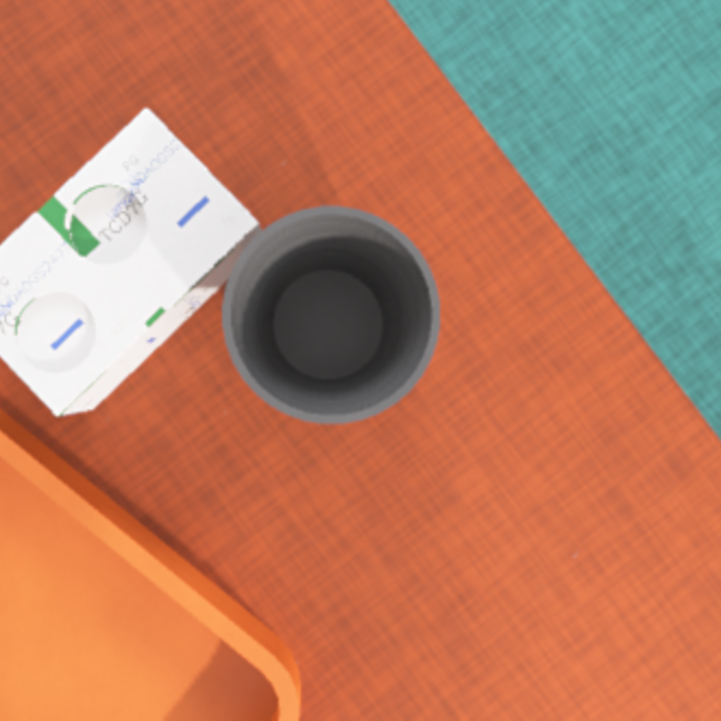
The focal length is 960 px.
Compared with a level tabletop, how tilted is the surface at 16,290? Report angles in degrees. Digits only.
1
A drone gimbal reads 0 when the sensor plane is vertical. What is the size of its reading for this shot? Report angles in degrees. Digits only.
87
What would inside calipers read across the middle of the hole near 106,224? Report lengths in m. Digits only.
0.031
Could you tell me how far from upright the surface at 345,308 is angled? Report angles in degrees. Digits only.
90
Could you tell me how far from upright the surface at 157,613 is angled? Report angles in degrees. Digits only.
90
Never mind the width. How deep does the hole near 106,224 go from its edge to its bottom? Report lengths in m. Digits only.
0.006
